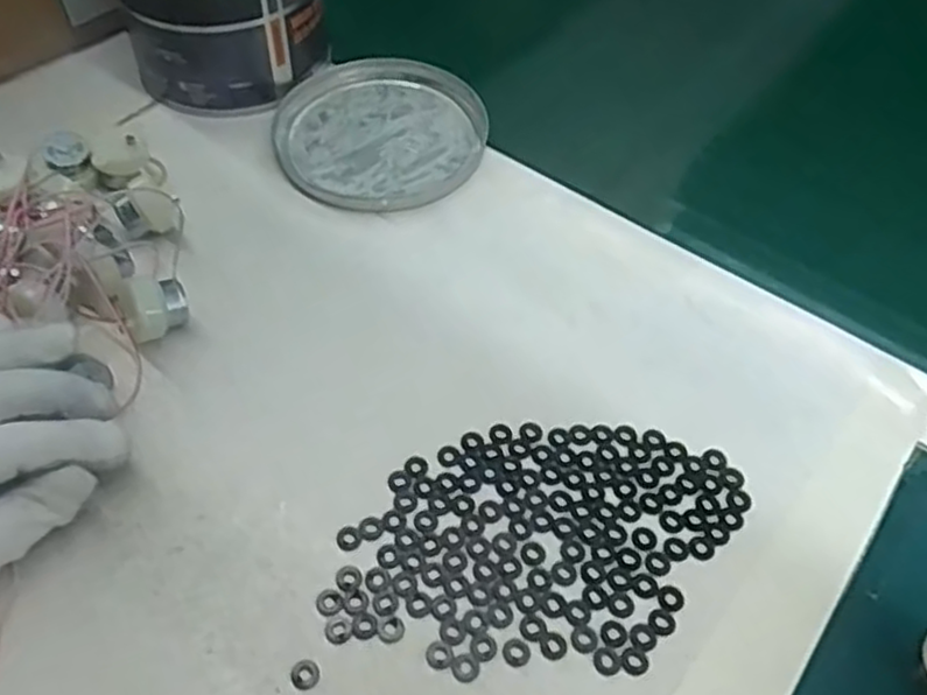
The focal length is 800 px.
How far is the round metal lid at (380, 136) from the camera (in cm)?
50.8
